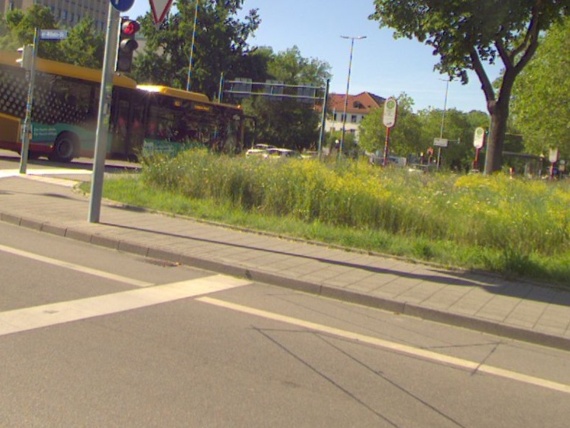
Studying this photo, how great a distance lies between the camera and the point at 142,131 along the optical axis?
2792 cm

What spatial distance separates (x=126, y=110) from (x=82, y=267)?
17970 mm

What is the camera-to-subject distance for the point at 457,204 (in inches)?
622

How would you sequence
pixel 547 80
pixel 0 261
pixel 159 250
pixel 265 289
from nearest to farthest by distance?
pixel 0 261 < pixel 265 289 < pixel 159 250 < pixel 547 80

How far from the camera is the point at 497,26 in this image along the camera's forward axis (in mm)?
24716

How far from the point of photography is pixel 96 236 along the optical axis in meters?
10.8

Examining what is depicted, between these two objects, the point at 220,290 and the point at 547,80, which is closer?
the point at 220,290

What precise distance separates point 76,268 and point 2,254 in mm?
1003

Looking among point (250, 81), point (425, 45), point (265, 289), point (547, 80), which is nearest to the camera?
point (265, 289)

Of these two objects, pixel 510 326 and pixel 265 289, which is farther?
pixel 265 289

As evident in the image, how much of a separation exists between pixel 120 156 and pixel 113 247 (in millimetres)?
16129

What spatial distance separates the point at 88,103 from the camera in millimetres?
24688

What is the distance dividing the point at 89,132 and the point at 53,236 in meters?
14.8

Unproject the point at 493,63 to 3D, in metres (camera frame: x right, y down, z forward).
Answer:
(6.83, -4.85, 26.40)

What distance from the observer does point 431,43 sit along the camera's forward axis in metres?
26.3

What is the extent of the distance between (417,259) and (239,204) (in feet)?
13.6

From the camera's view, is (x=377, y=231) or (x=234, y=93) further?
(x=234, y=93)

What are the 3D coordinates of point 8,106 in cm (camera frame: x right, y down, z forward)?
(-845, -315, 2248)

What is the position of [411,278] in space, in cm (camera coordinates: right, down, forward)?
(164, 82, 1063)

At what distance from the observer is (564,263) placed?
12051 mm

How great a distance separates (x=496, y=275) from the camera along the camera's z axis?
37.8 ft

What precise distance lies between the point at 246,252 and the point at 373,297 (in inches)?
98.6

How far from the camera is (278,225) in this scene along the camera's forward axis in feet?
43.7
